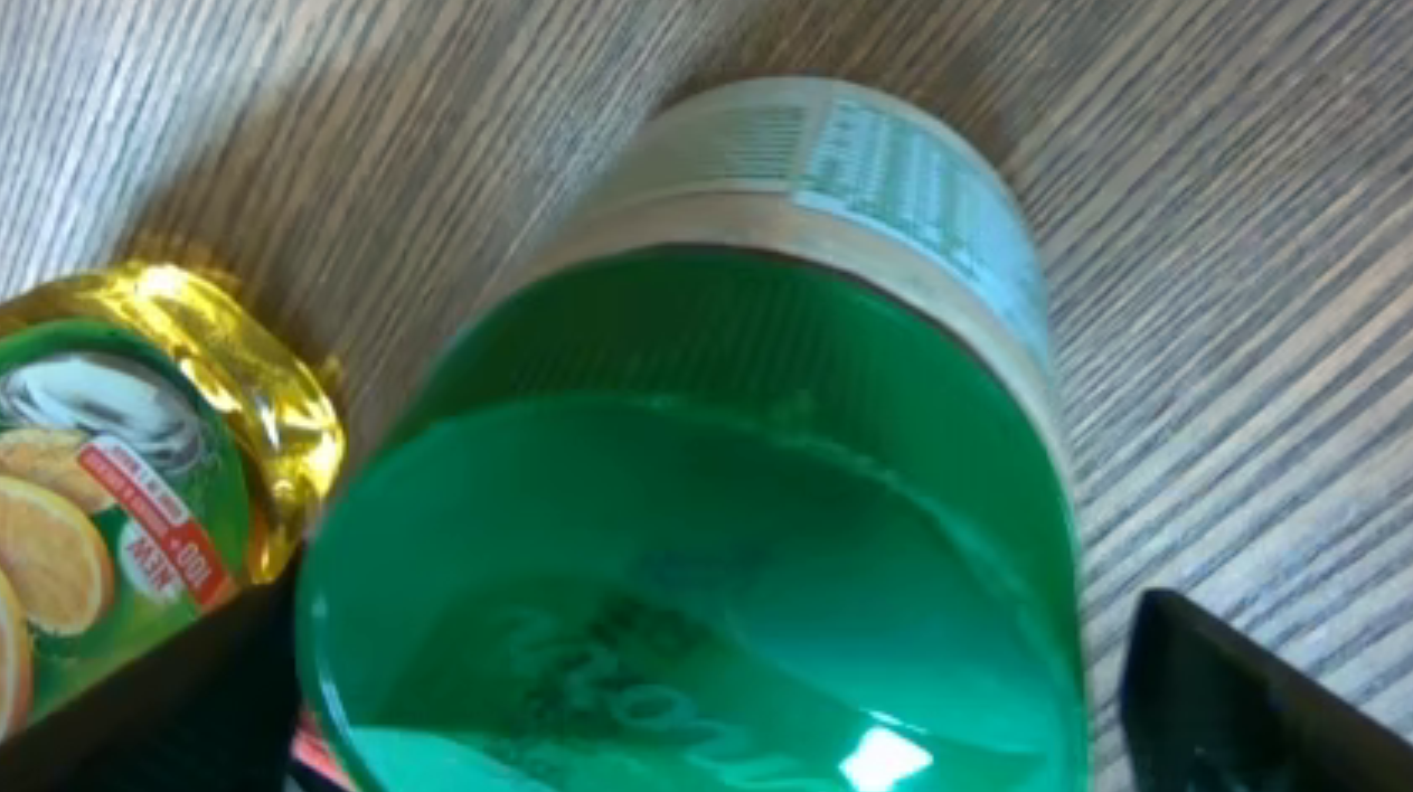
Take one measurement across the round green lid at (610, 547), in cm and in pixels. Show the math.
Actual span ~ 5.7 cm
Endpoints: (313, 547), (1068, 547)
Span in the image = 1068 - 313 = 755 px
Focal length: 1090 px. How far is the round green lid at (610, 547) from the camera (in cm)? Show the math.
Distance = focal length * actual span / span in the image = 1090 * 5.7 / 755 = 8.2 cm
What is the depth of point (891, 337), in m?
0.086
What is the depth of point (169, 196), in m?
0.182
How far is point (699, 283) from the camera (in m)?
0.087
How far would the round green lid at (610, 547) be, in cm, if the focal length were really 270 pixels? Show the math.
Distance = focal length * actual span / span in the image = 270 * 5.7 / 755 = 2.0 cm
